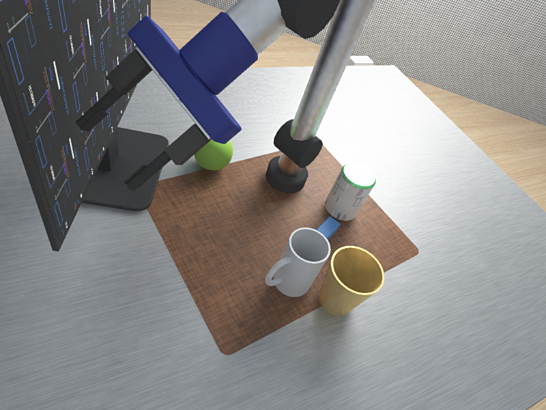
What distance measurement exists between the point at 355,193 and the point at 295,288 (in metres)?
0.232

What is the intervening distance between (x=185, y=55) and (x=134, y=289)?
1.289 feet

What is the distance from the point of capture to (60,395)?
19.76 inches

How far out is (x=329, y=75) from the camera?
65.8 cm

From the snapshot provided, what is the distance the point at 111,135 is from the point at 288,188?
0.363 metres

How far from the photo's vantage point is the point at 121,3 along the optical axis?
61.0 centimetres

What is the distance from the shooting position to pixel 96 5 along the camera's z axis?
508 mm

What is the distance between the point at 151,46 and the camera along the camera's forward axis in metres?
0.393

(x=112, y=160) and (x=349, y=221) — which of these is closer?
(x=112, y=160)

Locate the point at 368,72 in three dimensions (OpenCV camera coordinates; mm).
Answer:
(328, -454, 1317)

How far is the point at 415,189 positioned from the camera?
37.70 inches

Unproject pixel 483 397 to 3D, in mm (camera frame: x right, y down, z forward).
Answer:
(351, 320, 638)

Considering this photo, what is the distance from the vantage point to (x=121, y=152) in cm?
79.3

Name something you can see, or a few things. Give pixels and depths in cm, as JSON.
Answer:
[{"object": "cup", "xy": [353, 276], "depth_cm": 68.4}, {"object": "can", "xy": [349, 190], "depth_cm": 76.0}, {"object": "mug", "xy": [297, 268], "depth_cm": 61.4}, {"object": "block", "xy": [328, 227], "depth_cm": 76.4}]

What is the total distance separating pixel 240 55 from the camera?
0.391 metres

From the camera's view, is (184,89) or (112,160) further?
(112,160)

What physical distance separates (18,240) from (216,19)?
0.498 meters

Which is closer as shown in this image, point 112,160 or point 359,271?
point 359,271
